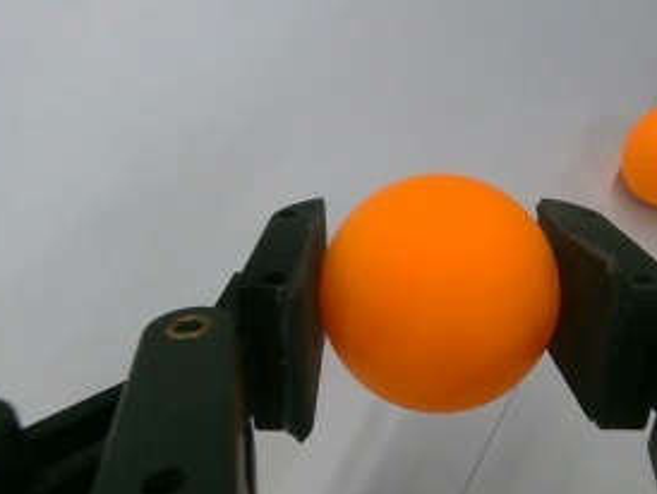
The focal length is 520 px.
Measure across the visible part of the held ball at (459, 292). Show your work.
Physical span ≈ 4.1 cm
Edges: (320, 292), (559, 292)
Span in pixels = 559 - 320 = 239 px
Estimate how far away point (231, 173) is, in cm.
20.2
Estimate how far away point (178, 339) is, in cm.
7.2
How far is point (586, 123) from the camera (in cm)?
23.3
